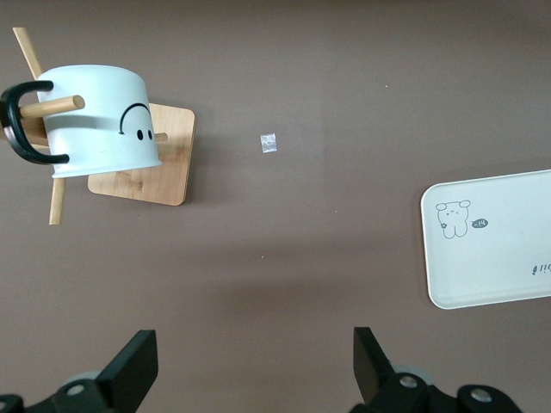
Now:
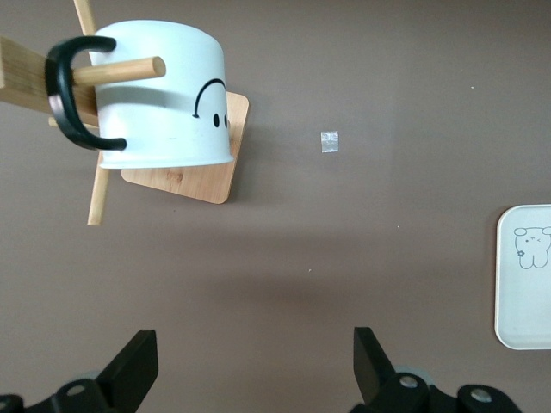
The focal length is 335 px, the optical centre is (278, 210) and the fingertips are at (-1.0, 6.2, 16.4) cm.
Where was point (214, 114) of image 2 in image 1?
[137, 130]
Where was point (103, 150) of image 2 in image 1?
[53, 164]
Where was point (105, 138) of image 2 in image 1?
[52, 155]
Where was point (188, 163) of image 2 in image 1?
[119, 169]
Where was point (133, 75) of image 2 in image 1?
[61, 109]
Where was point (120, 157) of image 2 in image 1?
[66, 168]
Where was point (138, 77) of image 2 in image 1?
[65, 110]
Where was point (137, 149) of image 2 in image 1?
[77, 161]
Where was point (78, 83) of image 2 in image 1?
[24, 116]
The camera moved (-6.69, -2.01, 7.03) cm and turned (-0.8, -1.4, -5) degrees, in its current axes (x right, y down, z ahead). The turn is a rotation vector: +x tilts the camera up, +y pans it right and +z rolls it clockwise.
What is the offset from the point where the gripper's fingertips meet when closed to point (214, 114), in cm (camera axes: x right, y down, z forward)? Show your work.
Same point in image 1: (137, 130)
Lens distortion: small
With the camera's turn undone = (137, 130) rotated by (0.8, 1.4, 5) degrees = (154, 114)
Parallax in x = 154 − 214 = -60 px
Pixels from centre = 154 − 278 = -124 px
Depth = (focal length × move right − pixels from centre × move ahead) ÷ parallax = (335 × (-6.69) − (-124) × 7.03) ÷ (-60) = (-2241.15 − (-871.72)) ÷ (-60) = -1369.43 ÷ (-60) = 22.8 cm
Right of the camera = (x − centre x) × depth ÷ focal length = (214 − 278) × 22.8 ÷ 335 = -4.4 cm
Down from the camera = (y − centre y) × depth ÷ focal length = (114 − 210) × 22.8 ÷ 335 = -6.5 cm
Offset = (right, down, depth) − fingertips = (-4.4, -6.5, 22.8) − (-1.0, 6.2, 16.4) = (-3.4, -12.7, 6.4) cm
Between the fingers? no
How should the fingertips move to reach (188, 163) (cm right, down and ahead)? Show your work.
Same point in image 1: (119, 169)
Lens distortion: small
With the camera's turn undone = (119, 169) rotated by (0.8, 1.4, 5) degrees = (133, 151)
Parallax in x = 133 − 188 = -55 px
Pixels from centre = 133 − 278 = -145 px
Depth = (focal length × move right − pixels from centre × move ahead) ÷ parallax = (335 × (-6.69) − (-145) × 7.03) ÷ (-55) = (-2241.15 − (-1019.35)) ÷ (-55) = -1221.8 ÷ (-55) = 22.2 cm
Right of the camera = (x − centre x) × depth ÷ focal length = (188 − 278) × 22.2 ÷ 335 = -6.0 cm
Down from the camera = (y − centre y) × depth ÷ focal length = (163 − 210) × 22.2 ÷ 335 = -3.1 cm
Offset = (right, down, depth) − fingertips = (-6.0, -3.1, 22.2) − (-1.0, 6.2, 16.4) = (-5.0, -9.3, 5.8) cm
Between the fingers? no
